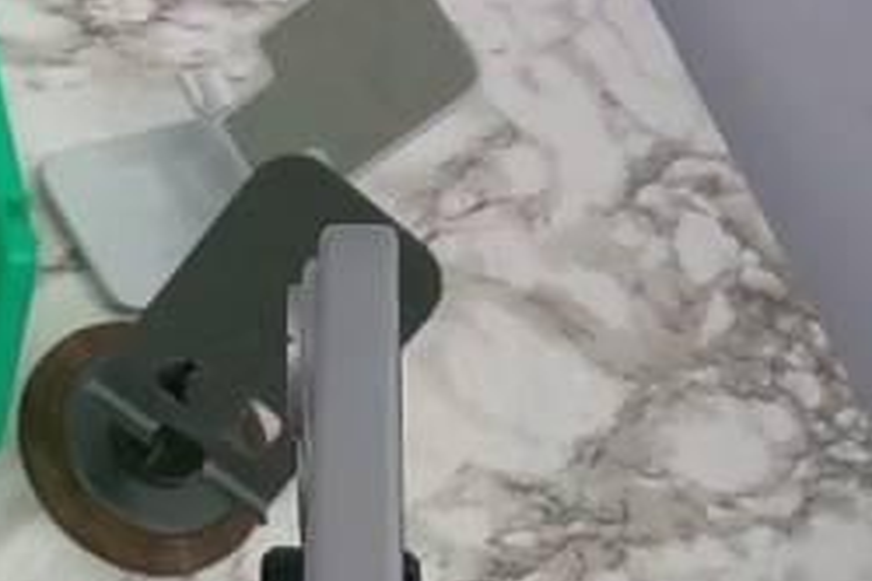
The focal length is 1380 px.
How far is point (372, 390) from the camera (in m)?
0.121
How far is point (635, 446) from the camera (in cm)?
64.5
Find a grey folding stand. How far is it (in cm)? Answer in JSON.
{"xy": [369, 57], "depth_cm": 48.1}
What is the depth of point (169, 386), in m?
0.424
